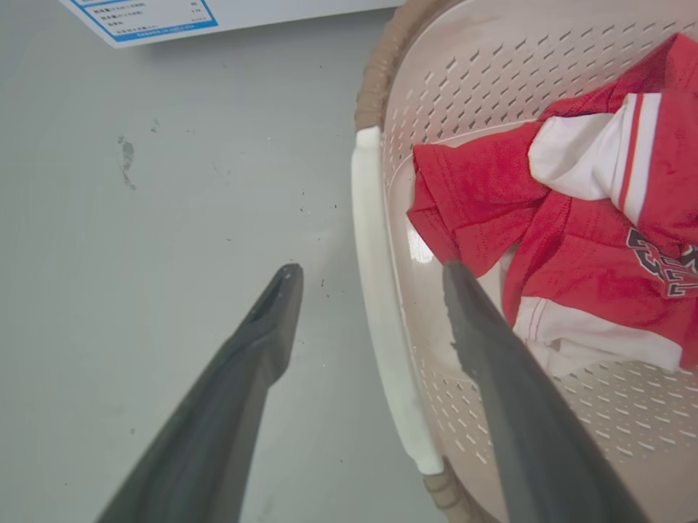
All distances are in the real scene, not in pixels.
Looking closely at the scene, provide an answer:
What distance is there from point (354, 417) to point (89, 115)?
36.1 centimetres

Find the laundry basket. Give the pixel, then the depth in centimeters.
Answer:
(419, 250), 29.2 centimeters

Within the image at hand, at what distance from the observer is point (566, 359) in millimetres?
258

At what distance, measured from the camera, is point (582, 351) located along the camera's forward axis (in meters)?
0.251

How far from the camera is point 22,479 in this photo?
338mm

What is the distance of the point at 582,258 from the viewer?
0.755 ft

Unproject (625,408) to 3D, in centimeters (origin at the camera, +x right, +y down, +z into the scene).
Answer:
(18.2, 9.8, 21.8)

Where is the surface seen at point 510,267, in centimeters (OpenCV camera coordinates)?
(12.6, 0.5, 26.9)

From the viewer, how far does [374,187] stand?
0.477ft

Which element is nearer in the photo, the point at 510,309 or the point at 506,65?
the point at 506,65

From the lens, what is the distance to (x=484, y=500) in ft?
0.506

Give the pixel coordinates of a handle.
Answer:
(383, 326)

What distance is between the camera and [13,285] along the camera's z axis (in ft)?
1.124

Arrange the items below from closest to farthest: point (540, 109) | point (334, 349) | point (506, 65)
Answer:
1. point (506, 65)
2. point (540, 109)
3. point (334, 349)

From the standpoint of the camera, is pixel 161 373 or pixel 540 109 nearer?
pixel 540 109

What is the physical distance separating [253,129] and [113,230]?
0.155 meters

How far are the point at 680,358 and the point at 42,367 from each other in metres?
0.508

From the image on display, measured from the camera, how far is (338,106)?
308mm

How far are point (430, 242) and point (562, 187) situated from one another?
0.343 ft
